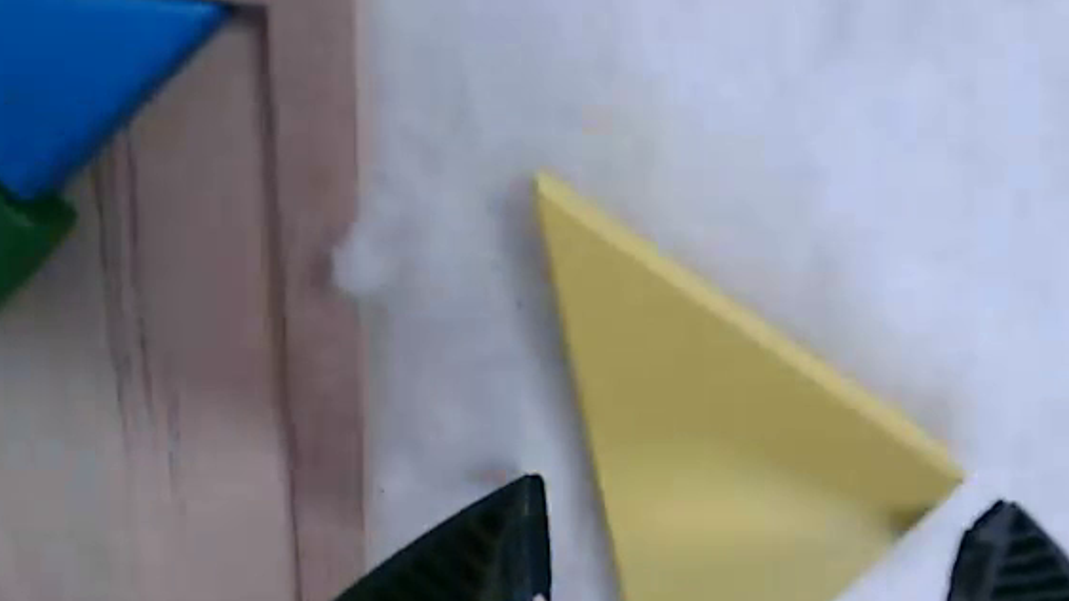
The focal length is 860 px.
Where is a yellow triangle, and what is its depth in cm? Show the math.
Pixel: (723, 466)
Opposite edges: (595, 467), (888, 403)
Span in pixels = sqrt((888 - 595)^2 + (467 - 403)^2) = 300 px
Actual span: about 4.0 cm
Distance from the camera = focal length * actual span / span in pixels = 860 * 4.0 / 300 = 11.5 cm
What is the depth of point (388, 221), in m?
0.107
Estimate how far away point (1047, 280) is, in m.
0.108
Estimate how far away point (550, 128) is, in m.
0.102
